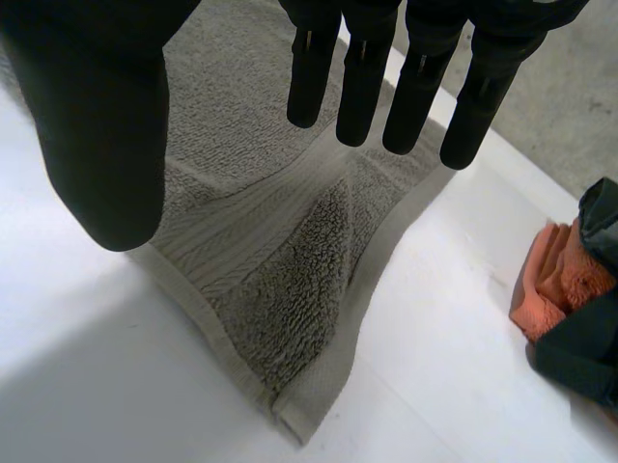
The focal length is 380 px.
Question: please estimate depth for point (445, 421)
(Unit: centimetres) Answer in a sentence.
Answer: The picture puts point (445, 421) at a depth of 18.8 cm.

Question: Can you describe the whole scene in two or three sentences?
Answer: A black robotic hand reaches in from the top over a grey terry towel lying on a smooth white surface. At the right edge, a bunched orange cloth sits against something black. A strip of grey floor shows beyond the edge of the white surface.

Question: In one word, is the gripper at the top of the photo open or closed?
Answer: Open

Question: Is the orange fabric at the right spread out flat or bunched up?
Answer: Bunched up

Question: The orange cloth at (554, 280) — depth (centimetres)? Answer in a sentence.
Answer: The orange cloth at (554, 280) is at a depth of 27.3 cm.

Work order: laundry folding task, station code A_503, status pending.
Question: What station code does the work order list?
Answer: The work order lists station code A_503.

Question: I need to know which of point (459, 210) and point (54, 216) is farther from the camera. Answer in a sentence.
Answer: In terms of distance to the camera, between point (459, 210) and point (54, 216) the larger belongs to point (459, 210).

